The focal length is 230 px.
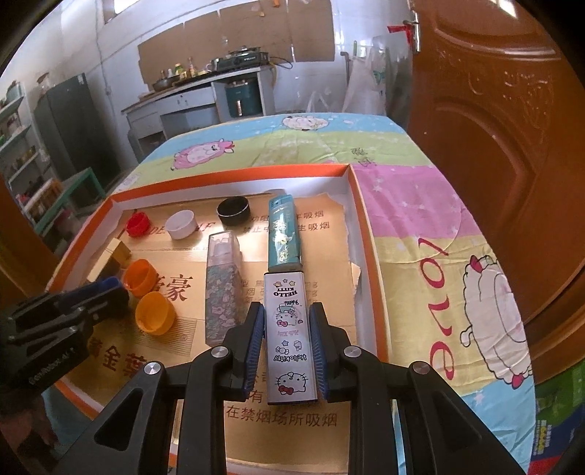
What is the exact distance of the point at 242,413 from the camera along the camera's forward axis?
0.098 m

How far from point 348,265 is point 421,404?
0.112 meters

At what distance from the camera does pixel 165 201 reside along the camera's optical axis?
9.09 inches

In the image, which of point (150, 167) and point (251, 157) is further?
point (150, 167)

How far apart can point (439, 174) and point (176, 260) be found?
0.317 meters

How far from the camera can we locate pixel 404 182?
0.223 meters

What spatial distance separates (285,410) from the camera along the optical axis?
0.323 feet

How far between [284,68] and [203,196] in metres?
1.802

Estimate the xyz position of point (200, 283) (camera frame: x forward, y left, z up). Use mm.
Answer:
(157, 65, -24)

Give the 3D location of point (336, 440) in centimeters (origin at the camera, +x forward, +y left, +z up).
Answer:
(8.4, -2.5, -9.9)

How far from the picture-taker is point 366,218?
141 mm

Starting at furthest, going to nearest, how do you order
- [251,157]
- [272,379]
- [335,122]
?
[335,122], [251,157], [272,379]

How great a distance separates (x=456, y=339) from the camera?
4.30 inches

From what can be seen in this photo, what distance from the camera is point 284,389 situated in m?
0.096

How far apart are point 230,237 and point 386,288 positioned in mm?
113

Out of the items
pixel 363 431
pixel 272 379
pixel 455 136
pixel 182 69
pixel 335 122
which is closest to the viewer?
pixel 363 431

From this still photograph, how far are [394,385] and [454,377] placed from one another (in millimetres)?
79

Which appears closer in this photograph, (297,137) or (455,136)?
(297,137)

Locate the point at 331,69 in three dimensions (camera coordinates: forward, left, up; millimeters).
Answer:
(1358, -343, 1444)

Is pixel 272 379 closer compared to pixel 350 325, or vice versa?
pixel 272 379

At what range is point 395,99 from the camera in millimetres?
1078

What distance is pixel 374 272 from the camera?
120mm

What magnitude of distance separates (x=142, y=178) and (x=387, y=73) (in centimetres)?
138.9
